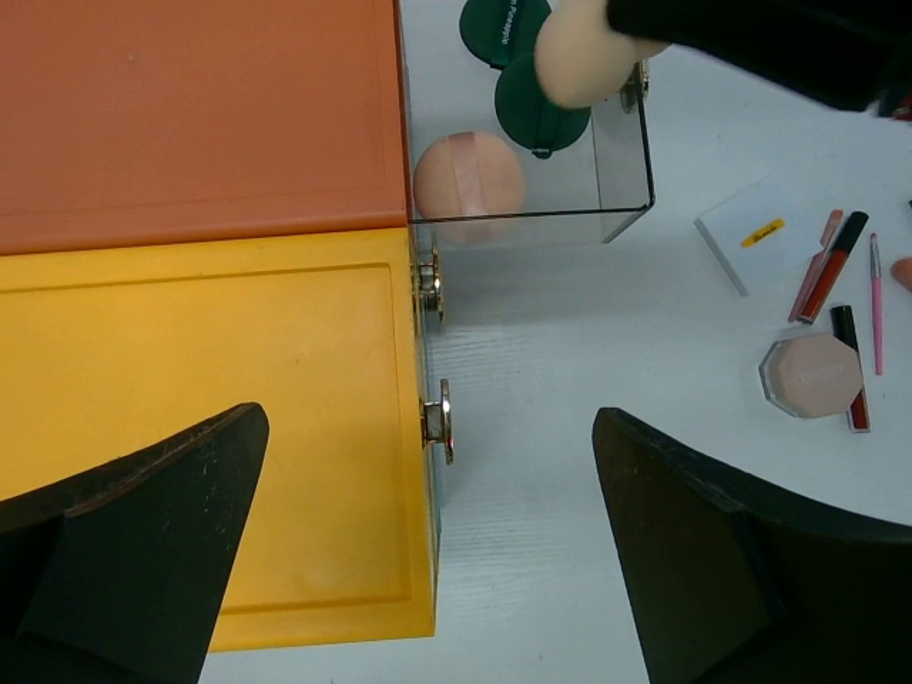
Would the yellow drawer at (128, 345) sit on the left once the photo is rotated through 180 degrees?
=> no
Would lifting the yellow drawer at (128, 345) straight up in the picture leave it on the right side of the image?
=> no
